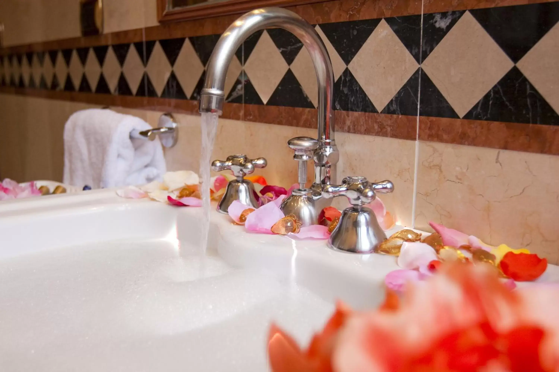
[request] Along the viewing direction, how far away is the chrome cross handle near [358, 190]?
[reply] 0.880 m.
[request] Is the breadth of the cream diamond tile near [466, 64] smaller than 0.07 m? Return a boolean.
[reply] False
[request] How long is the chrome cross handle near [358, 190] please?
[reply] 0.081 m.
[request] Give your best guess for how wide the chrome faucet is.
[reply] 0.163 m.
